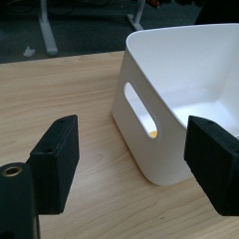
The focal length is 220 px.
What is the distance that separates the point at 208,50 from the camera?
1.288 feet

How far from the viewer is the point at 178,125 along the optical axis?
0.21 m

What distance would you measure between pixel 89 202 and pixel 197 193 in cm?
16.5

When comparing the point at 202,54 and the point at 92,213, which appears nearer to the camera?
the point at 92,213

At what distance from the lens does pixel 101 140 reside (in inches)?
13.85

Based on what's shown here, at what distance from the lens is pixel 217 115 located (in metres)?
0.44

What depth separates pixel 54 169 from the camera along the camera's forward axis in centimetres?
7.0

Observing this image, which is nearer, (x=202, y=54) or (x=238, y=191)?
(x=238, y=191)

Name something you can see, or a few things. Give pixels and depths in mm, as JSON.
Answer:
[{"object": "bin", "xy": [179, 100], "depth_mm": 440}]

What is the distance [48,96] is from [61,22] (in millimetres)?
1485

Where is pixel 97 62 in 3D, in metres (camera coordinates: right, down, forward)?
(-0.049, -0.123, 0.465)

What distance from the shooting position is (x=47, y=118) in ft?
1.16

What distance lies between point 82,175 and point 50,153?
25.2 cm

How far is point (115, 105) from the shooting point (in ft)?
1.15

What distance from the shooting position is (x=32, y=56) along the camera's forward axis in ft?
4.43

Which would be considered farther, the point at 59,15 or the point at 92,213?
the point at 59,15

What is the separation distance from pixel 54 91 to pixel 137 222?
259 millimetres

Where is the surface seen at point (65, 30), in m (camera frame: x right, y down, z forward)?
(-0.406, -0.664, 1.594)
